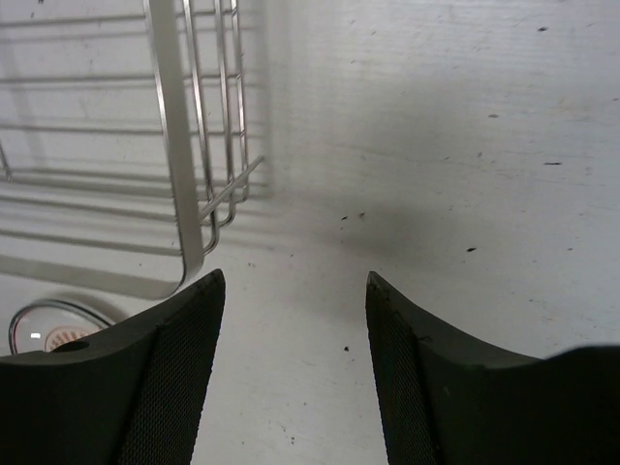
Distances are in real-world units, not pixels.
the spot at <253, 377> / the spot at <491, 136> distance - 26.0 centimetres
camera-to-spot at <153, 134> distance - 25.6 centimetres
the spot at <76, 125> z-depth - 27.2 centimetres
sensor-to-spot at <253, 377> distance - 32.7 centimetres
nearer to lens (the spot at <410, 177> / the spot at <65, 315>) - the spot at <410, 177>
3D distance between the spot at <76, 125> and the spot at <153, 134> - 6.6 centimetres
